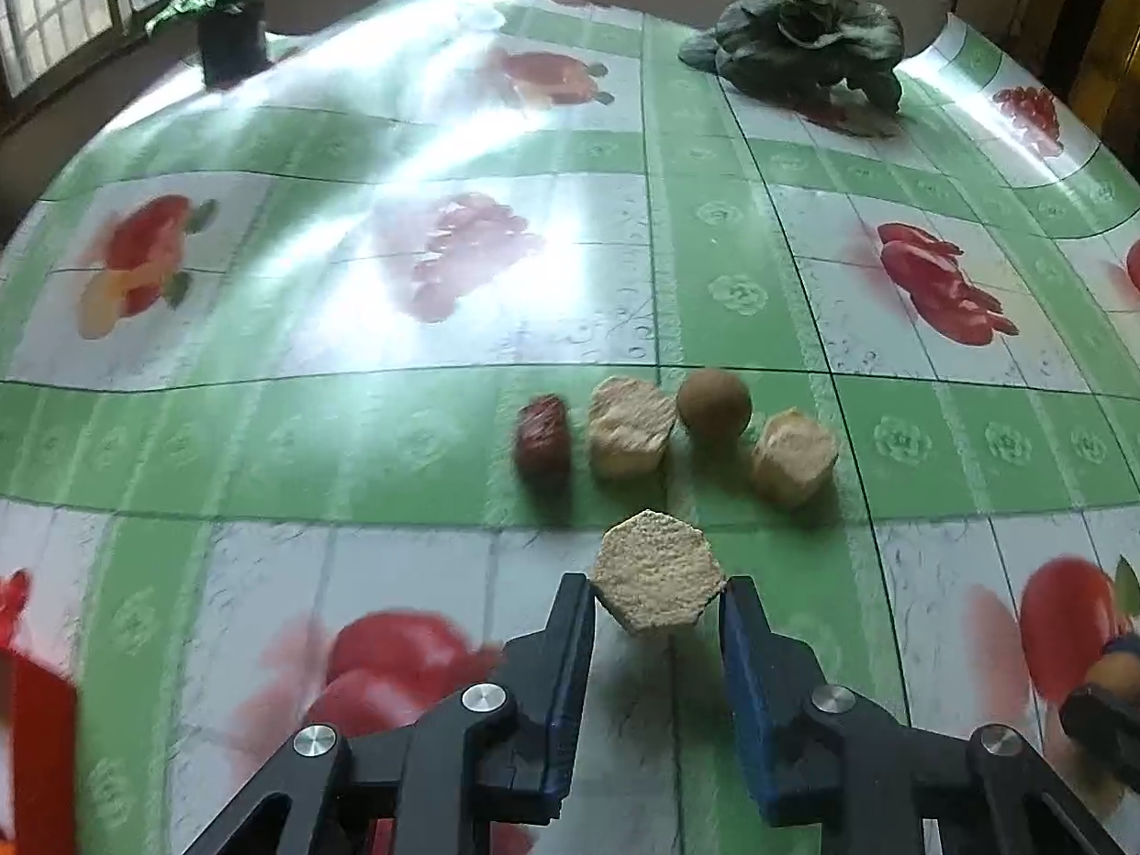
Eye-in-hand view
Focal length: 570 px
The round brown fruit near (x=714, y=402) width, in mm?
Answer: Probably around 21 millimetres.
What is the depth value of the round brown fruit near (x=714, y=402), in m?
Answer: The depth is 0.158 metres.
